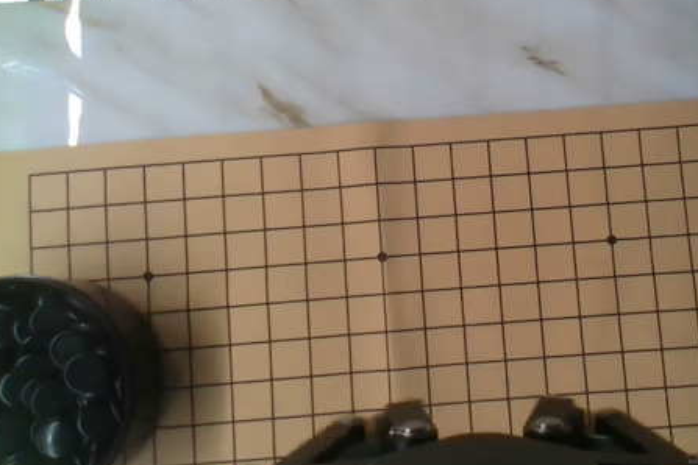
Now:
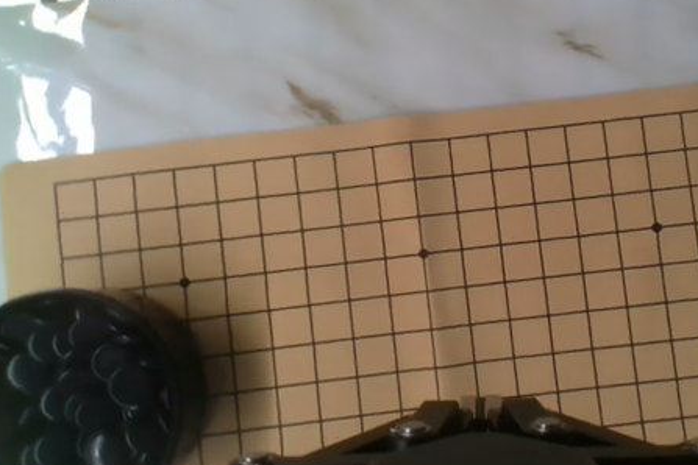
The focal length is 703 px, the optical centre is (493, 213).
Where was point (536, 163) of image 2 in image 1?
[496, 172]
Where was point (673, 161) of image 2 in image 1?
[630, 176]
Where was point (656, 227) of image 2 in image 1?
[611, 239]
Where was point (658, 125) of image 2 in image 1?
[616, 141]
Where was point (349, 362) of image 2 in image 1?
[303, 362]
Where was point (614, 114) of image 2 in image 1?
[574, 129]
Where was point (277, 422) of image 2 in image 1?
[230, 417]
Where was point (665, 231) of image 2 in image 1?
[620, 244]
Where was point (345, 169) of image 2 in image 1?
[310, 171]
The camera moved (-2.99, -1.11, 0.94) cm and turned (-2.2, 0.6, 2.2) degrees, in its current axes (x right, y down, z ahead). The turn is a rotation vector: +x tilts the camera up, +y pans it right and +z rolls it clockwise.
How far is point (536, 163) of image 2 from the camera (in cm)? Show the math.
Same point in image 1: (496, 172)
Lens distortion: small
Without the rotation = (496, 172) rotated by (2.2, -0.6, -2.2) degrees = (487, 145)
Disparity in x = 487 - 536 = -49 px
Pixels from centre = 487 - 493 = -6 px
Depth = (focal length * move right - pixels from centre * move ahead) / disparity = (703 * (-2.99) - (-6) * 0.94) / (-49) = (-2101.97 - (-5.64)) / (-49) = -2096.33 / (-49) = 42.8 cm
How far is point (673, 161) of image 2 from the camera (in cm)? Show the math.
Same point in image 1: (630, 176)
Lens distortion: small
Without the rotation = (630, 176) rotated by (2.2, -0.6, -2.2) degrees = (621, 144)
Disparity in x = 621 - 673 = -52 px
Pixels from centre = 621 - 493 = 128 px
Depth = (focal length * move right - pixels from centre * move ahead) / disparity = (703 * (-2.99) - 128 * 0.94) / (-52) = (-2101.97 - 120.32) / (-52) = -2222.29 / (-52) = 42.7 cm
